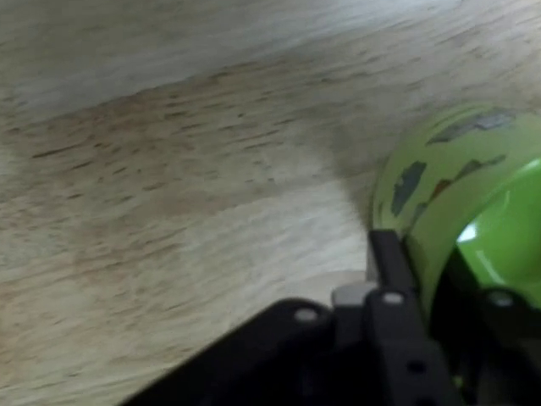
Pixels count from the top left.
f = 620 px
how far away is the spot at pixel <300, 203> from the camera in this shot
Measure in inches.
Maybe 9.4 inches.
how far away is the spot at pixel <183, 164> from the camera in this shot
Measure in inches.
Maybe 9.4 inches.
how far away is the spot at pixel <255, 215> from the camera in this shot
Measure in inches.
Maybe 9.5 inches.
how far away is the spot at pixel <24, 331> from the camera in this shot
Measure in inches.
Maybe 10.4 inches.
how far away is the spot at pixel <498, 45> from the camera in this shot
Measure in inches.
Maybe 8.5 inches.
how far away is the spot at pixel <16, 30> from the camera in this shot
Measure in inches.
Maybe 9.2 inches.
